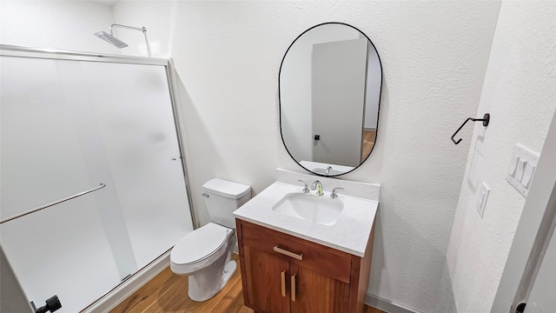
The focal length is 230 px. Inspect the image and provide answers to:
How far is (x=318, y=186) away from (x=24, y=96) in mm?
1825

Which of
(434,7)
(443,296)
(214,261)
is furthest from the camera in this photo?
(214,261)

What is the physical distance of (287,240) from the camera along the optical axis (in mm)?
1126

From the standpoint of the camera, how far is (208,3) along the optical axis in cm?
150

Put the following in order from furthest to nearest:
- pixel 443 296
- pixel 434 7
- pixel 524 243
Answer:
pixel 443 296 → pixel 434 7 → pixel 524 243

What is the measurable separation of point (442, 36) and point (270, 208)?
118cm

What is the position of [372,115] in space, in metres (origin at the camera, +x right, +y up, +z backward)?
(0.52, 0.23, -1.24)

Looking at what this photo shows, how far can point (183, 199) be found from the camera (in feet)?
7.04

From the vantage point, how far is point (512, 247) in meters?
0.58

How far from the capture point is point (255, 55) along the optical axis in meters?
1.45

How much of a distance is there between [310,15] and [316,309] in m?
1.57

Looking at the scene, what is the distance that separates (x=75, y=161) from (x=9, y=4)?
1174 millimetres

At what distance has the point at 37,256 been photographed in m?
1.54

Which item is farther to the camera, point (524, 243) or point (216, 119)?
point (216, 119)

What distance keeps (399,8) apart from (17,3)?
2494mm

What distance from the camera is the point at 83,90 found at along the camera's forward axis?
58.0 inches

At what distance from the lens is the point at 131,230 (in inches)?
72.8

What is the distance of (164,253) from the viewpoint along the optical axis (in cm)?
200

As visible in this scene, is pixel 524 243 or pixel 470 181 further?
pixel 470 181

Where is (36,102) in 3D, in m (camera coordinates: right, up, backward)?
(-1.46, 0.33, -1.36)

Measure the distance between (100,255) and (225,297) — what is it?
1.03 m

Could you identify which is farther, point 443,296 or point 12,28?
point 12,28

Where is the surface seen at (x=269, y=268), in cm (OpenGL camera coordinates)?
(-5, -62, -125)
